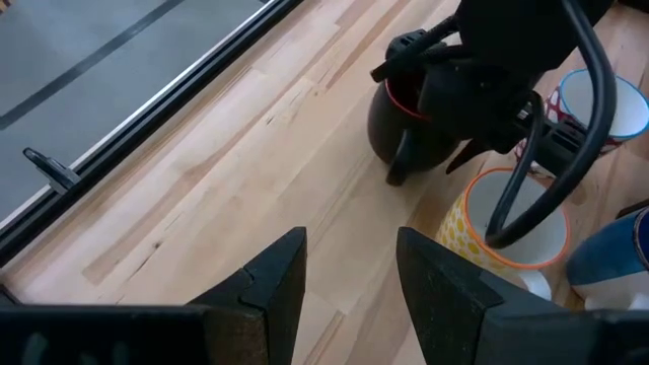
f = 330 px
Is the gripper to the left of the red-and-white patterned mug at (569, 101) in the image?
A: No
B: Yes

B

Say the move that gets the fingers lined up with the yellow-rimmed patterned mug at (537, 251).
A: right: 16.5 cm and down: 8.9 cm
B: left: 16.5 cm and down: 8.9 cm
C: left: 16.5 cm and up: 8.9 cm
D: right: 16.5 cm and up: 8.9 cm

A

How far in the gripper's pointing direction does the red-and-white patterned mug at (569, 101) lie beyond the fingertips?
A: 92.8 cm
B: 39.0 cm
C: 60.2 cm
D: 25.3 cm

D

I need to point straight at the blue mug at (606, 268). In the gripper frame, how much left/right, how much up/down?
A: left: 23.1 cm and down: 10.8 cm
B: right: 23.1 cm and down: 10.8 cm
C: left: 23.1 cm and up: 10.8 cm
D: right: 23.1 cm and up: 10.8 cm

B

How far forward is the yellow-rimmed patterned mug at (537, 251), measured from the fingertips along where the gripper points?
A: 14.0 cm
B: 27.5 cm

A

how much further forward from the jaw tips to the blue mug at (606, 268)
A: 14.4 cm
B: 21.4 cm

A

